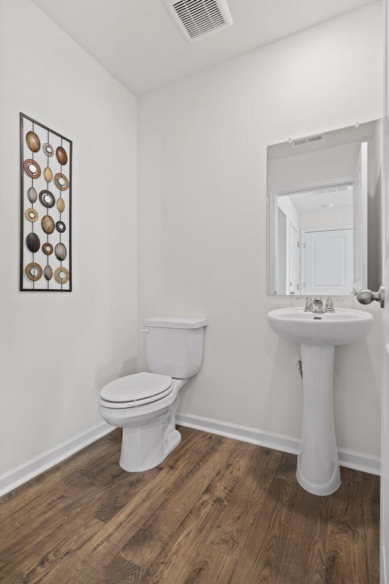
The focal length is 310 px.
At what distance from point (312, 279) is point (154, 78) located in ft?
6.02

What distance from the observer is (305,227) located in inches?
70.6

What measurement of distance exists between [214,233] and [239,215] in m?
0.20

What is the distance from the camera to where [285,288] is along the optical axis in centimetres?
185

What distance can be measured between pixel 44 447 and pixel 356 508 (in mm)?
1612

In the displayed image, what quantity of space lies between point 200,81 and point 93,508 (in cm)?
262

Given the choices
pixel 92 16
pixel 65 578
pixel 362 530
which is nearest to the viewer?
pixel 65 578

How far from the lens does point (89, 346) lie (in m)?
2.02

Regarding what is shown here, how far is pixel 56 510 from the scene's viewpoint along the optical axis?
1.38 m

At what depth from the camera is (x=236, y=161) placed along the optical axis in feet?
6.58

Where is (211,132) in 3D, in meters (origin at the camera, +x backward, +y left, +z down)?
(-2.09, -0.11, -1.10)

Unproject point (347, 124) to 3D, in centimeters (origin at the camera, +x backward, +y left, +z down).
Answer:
(-168, -84, -92)

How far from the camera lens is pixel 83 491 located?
4.93 ft

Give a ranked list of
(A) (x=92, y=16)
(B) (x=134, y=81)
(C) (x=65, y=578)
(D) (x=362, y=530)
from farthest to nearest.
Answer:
(B) (x=134, y=81)
(A) (x=92, y=16)
(D) (x=362, y=530)
(C) (x=65, y=578)

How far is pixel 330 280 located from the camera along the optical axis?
1.75m

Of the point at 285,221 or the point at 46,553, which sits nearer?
the point at 46,553

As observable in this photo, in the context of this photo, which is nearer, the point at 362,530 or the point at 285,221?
the point at 362,530

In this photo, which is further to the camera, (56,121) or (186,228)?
(186,228)

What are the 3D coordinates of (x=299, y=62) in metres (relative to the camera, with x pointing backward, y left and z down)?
(-1.81, -0.62, -1.36)

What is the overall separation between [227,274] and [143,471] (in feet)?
4.15

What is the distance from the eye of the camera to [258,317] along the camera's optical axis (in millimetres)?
1943

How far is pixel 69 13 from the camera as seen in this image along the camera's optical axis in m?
1.71

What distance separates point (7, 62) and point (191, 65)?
1.15 metres
